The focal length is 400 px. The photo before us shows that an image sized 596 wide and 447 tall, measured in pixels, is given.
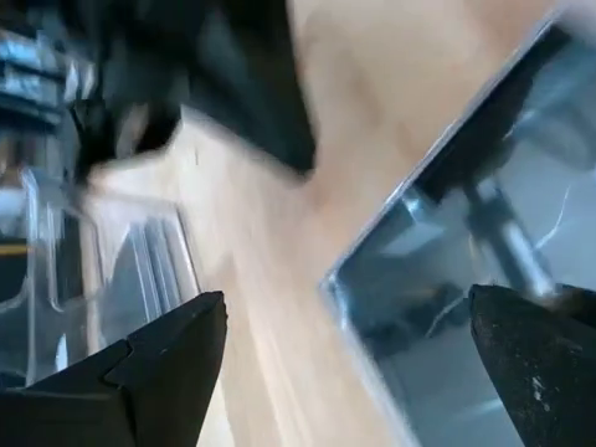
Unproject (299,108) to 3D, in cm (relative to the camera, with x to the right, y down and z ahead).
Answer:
(0.1, -3.8, 13.4)

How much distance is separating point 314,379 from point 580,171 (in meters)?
0.14

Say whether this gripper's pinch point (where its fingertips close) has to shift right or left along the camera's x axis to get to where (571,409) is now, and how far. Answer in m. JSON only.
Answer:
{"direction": "right", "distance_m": 0.036}

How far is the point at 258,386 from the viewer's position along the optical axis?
228 mm

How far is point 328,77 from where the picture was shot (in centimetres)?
20.5

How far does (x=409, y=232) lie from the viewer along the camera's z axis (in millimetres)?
160

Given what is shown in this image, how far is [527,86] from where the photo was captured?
0.426 ft

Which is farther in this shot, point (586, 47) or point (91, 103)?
point (91, 103)

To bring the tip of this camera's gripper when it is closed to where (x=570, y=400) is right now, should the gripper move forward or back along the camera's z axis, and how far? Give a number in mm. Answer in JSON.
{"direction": "back", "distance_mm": 40}

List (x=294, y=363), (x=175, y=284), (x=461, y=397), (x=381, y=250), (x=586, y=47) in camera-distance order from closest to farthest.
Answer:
1. (x=586, y=47)
2. (x=461, y=397)
3. (x=381, y=250)
4. (x=294, y=363)
5. (x=175, y=284)

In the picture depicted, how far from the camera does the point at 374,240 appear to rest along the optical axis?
6.83 inches

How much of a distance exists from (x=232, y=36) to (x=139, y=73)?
0.04 meters

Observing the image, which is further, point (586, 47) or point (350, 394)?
point (350, 394)

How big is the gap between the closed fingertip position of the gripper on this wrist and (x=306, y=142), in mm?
54

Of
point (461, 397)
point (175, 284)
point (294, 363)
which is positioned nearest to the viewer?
point (461, 397)

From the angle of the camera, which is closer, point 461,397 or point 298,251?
point 461,397

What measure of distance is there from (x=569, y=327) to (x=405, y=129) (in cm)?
10.8

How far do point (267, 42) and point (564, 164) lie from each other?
101 mm

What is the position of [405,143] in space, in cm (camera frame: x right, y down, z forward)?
(4.4, -3.3, 16.5)

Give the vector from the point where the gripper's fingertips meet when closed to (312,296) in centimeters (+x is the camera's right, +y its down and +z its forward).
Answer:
(-0.6, 1.6, 9.2)

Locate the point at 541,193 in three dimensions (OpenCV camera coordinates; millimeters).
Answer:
(77, -10, 124)

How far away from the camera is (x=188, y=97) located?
5.53 inches

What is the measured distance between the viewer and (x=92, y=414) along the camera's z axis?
52mm

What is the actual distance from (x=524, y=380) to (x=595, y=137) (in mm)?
77

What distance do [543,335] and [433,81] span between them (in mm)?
113

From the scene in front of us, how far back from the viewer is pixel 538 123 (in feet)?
0.41

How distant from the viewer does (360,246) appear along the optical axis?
0.589 ft
